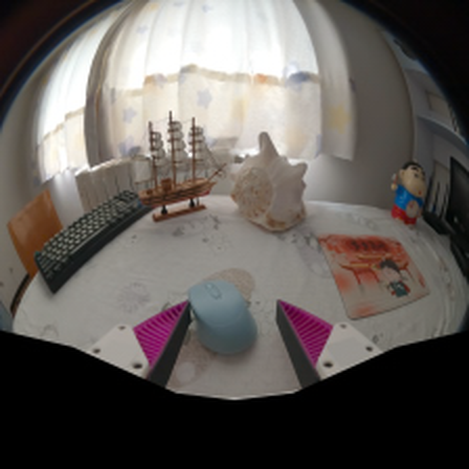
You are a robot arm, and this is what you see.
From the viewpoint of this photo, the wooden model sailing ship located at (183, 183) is 39.1 centimeters away.
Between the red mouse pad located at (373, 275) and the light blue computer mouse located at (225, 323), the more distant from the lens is the red mouse pad.
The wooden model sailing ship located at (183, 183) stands 19.3 centimeters high.
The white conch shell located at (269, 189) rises 14.9 centimeters from the table.
